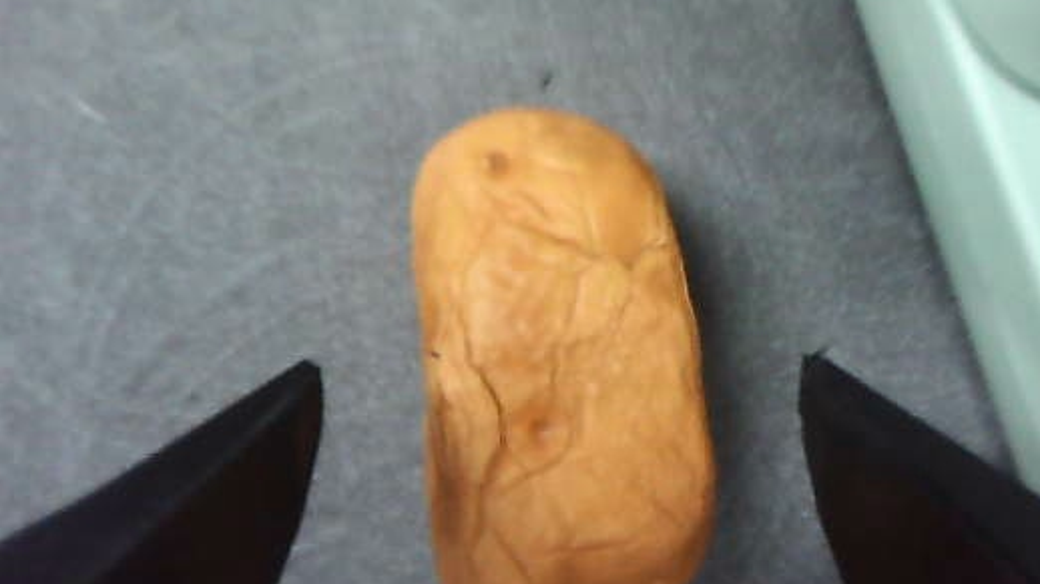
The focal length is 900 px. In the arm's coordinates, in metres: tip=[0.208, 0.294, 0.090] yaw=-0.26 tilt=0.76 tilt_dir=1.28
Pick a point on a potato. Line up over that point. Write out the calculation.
Potato: pixel (561, 374)
Where the gripper would land: (560, 409)
Offset right in the picture ≈ 0.000 m
Offset up in the picture ≈ 0.005 m
Picture right, in the arm's axes = (cos(yaw), sin(yaw)) = (cos(-0.26), sin(-0.26)) = (0.966, -0.257)
Picture up, in the arm's axes = (-sin(yaw), cos(yaw)) = (0.257, 0.966)
Move = offset right × picture right + offset up × picture up = 0.000 × (0.966, -0.257) + 0.005 × (0.257, 0.966) = (0.001, 0.005) m
Goal = tip + move = (0.208, 0.294) + (0.001, 0.005) = (0.209, 0.299) m
Distance to move = √(0.001² + 0.005²) = 0.005 m
Lined up to begin with (within 0.02 m)? 0.005 < 0.02, so yes
